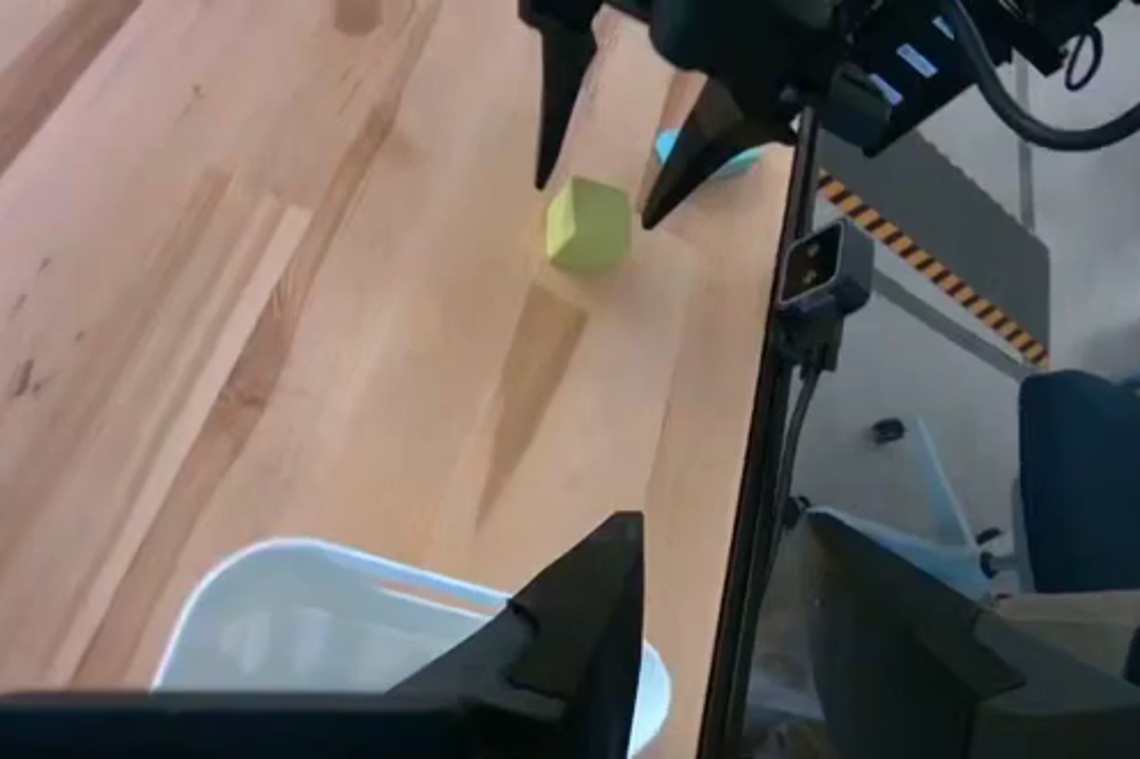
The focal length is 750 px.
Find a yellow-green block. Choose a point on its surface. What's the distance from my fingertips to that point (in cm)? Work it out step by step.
Where the fingertips would meet: pixel (733, 550), depth: about 11.0 cm
Yellow-green block: pixel (584, 210), depth: about 33.8 cm
Ahead = object depth - fingertip depth = 33.8 - 11.0 = 22.8 cm
Right of the fingertips: about -4.6 cm
Down from the fingertips: about -11.4 cm
Distance = sqrt(ahead^2 + right^2 + down^2) = sqrt(22.8^2 + (-4.6)^2 + (-11.4)^2) = 25.9 cm
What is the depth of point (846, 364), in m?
1.78
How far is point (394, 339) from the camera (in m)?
0.30
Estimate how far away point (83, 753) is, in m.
0.03
